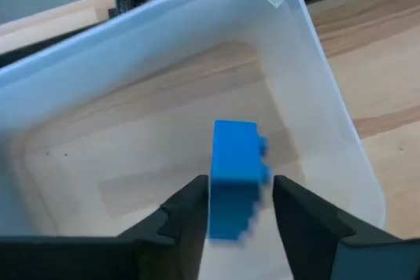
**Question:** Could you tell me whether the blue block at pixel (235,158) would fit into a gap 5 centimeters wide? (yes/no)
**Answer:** yes

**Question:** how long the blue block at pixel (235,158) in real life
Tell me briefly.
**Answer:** Approximately 5.4 centimeters.

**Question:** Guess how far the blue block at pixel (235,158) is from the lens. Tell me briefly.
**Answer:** 10.4 centimeters or so.

